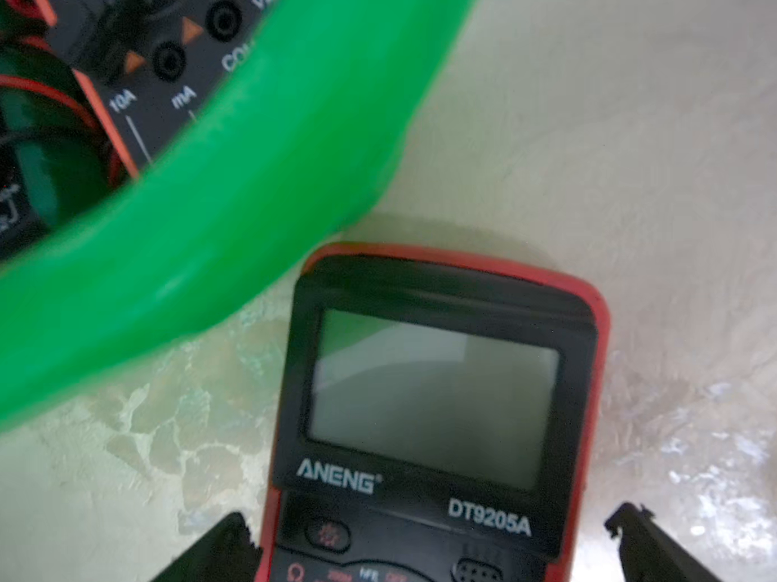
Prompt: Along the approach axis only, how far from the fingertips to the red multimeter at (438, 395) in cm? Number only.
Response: 1.8

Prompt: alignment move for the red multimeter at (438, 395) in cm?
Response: 0.0 to the right, 2.8 up

